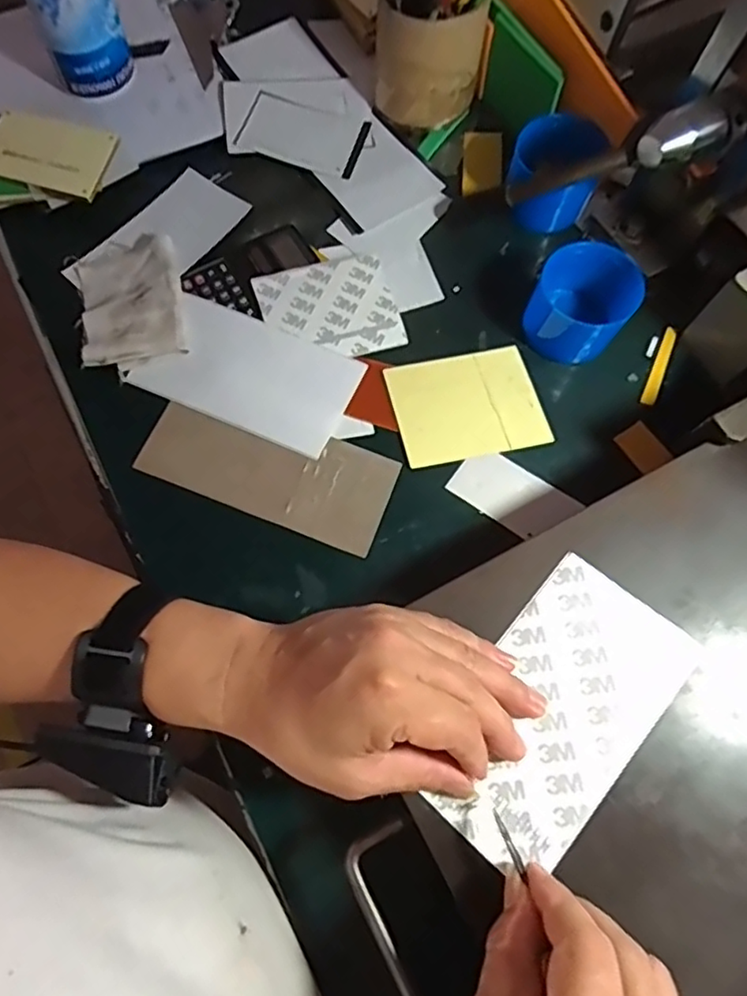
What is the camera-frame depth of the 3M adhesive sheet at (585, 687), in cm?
31.3
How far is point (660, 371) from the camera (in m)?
0.434
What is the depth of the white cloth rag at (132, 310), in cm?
46.1
